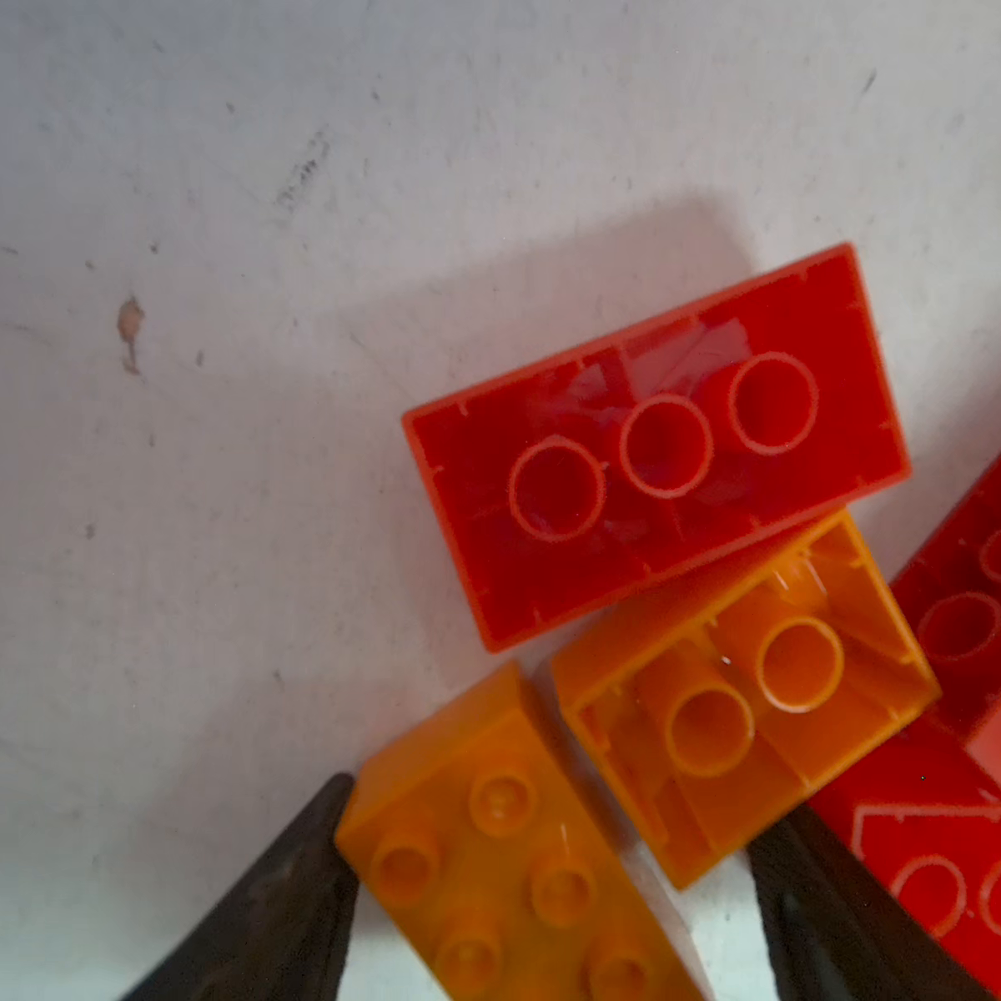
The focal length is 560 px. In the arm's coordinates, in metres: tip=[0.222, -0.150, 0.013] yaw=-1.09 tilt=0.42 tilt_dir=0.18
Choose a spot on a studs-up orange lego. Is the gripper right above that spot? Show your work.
Studs-up orange lego: at (513, 857)
Where the gripper would land: (552, 815)
Offset right in the picture ≈ -0.008 m
Offset up in the picture ≈ 0.004 m
Picture right, in the arm's axes = (cos(yaw), sin(yaw)) = (cos(-1.09), sin(-1.09)) = (0.462, -0.887)
Picture up, in the arm's axes = (-sin(yaw), cos(yaw)) = (0.887, 0.462)
Move = offset right · picture right + offset up · picture up = -0.008 · (0.462, -0.887) + 0.004 · (0.887, 0.462) = (0.000, 0.009) m
New position = tip + move = (0.222, -0.150) + (0.000, 0.009) = (0.222, -0.141) m
Distance to move = √(0.000² + 0.009²) = 0.009 m
Lined up (within 0.02 m)? 0.009 < 0.02, so yes
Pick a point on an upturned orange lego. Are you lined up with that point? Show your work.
Upturned orange lego: at (738, 693)
Where the gripper would land: (552, 815)
Offset right in the picture ≈ 0.025 m
Offset up in the picture ≈ 0.024 m
Picture right, in the arm's axes = (cos(yaw), sin(yaw)) = (cos(-1.09), sin(-1.09)) = (0.462, -0.887)
Picture up, in the arm's axes = (-sin(yaw), cos(yaw)) = (0.887, 0.462)
Move = offset right · picture right + offset up · picture up = 0.025 · (0.462, -0.887) + 0.024 · (0.887, 0.462) = (0.033, -0.011) m
New position = tip + move = (0.222, -0.150) + (0.033, -0.011) = (0.255, -0.161) m
Distance to move = √(0.033² + (-0.011)²) = 0.035 m
Lined up (within 0.02 m)? 0.035 ≥ 0.02, so no
